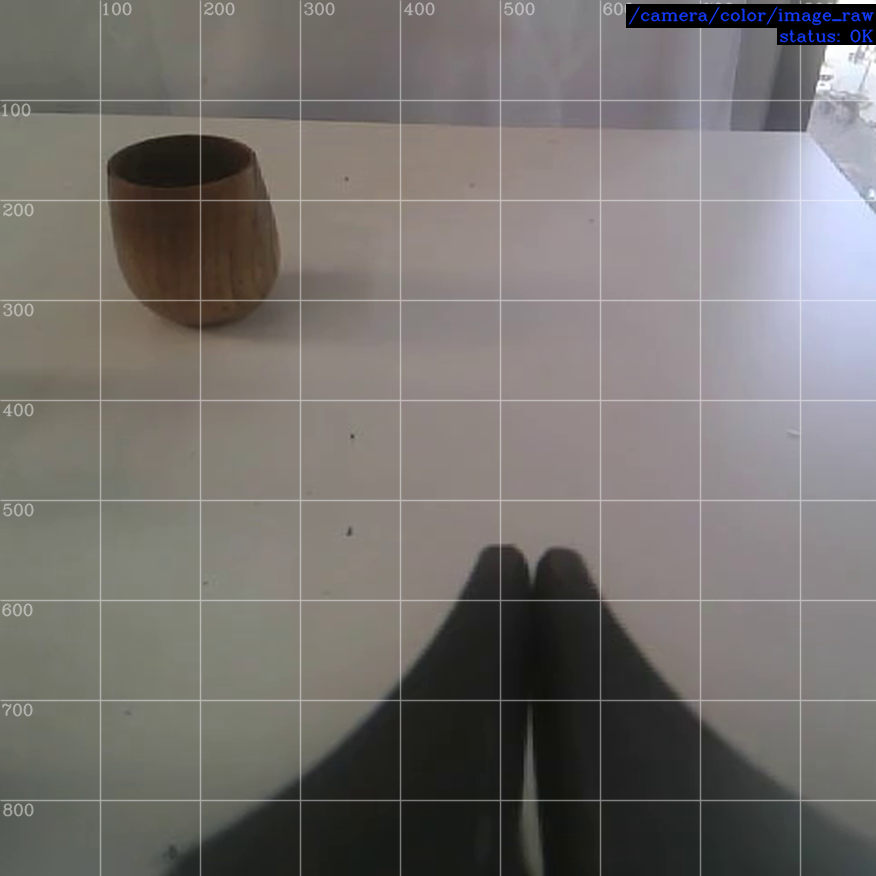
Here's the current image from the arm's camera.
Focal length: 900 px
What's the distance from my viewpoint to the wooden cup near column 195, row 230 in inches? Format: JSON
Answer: {"result_in": 16.5}
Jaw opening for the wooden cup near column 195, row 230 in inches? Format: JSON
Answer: {"result_in": 3.0}
